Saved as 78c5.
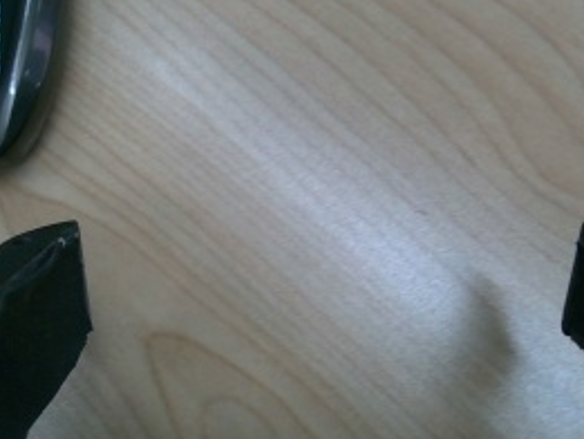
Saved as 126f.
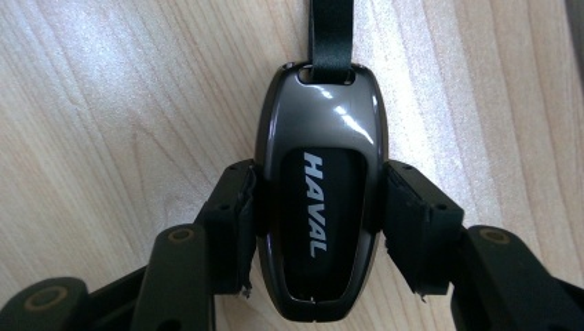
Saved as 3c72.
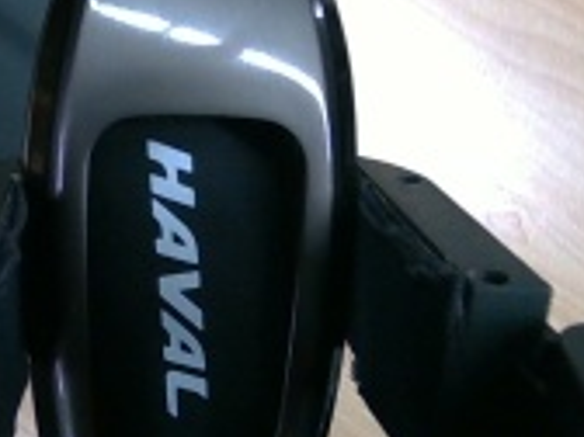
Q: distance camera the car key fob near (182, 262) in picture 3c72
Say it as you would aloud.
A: Nine centimetres
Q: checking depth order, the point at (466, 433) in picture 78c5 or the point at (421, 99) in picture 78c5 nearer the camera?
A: The point at (466, 433) in picture 78c5
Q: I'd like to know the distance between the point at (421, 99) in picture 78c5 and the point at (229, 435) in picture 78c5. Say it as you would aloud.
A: Ten centimetres
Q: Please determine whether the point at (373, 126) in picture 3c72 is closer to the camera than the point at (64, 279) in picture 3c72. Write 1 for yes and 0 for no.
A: 0
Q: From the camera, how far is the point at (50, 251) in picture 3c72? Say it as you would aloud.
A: Nine centimetres
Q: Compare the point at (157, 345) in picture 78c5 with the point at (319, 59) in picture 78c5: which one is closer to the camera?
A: The point at (157, 345) in picture 78c5
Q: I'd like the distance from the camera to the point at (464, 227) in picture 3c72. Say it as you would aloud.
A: Nine centimetres
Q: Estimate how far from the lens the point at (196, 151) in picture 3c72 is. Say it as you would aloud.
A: Nine centimetres
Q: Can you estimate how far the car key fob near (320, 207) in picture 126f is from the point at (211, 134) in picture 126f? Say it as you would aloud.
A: Five centimetres
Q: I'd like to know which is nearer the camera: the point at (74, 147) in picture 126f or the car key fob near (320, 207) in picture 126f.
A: The car key fob near (320, 207) in picture 126f
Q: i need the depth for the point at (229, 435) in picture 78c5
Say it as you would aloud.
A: Eleven centimetres
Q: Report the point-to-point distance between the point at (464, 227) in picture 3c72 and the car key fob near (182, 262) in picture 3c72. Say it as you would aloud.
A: Three centimetres
